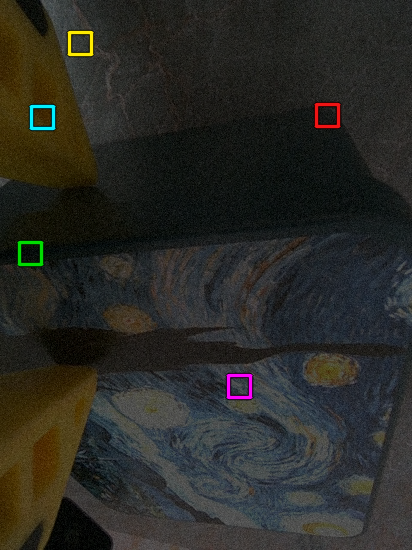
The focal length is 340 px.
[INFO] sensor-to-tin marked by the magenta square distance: 8.5 cm
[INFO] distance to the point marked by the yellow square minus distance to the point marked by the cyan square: 3.7 cm
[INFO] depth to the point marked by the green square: 6.7 cm
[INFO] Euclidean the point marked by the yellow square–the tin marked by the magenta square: 11.6 cm
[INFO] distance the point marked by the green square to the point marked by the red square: 8.9 cm
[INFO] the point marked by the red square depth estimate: 9.9 cm
